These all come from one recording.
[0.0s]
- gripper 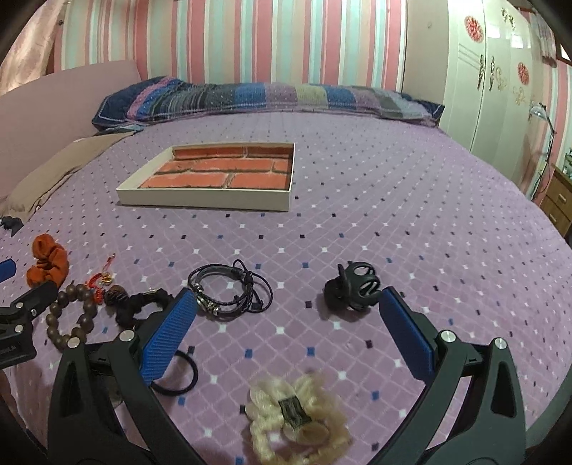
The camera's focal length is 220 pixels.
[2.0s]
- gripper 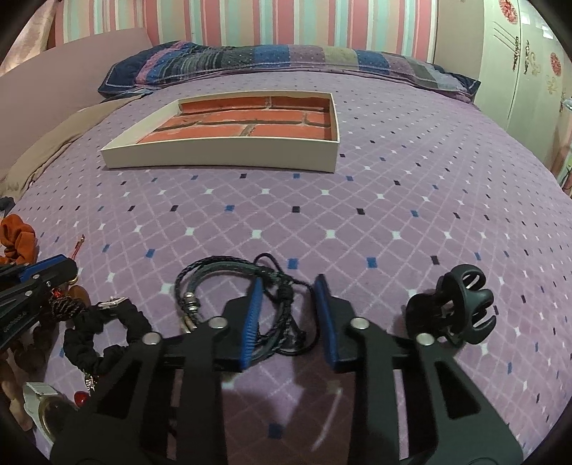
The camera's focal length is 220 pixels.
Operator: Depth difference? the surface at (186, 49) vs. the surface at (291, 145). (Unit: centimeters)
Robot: 79.3 cm.
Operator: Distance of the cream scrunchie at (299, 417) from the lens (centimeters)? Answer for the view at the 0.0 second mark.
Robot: 11.5 cm.
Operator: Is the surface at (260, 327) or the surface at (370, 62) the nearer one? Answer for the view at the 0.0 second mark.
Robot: The surface at (260, 327).
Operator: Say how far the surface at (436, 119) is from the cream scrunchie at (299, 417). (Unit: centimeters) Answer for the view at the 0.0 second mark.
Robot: 162.5 cm.
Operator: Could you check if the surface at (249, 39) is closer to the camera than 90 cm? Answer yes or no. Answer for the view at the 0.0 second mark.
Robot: No.
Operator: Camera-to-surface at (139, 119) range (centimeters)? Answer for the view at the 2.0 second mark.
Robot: 43.1 cm.
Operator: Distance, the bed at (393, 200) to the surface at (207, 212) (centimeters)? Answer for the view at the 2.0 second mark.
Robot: 16.7 cm.
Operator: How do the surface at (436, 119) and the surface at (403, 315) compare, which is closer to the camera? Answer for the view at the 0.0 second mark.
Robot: The surface at (403, 315).
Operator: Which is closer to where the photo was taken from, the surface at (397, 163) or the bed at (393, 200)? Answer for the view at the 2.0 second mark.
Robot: The bed at (393, 200).
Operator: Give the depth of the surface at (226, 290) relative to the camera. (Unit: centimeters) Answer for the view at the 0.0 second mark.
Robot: 22.0 cm.
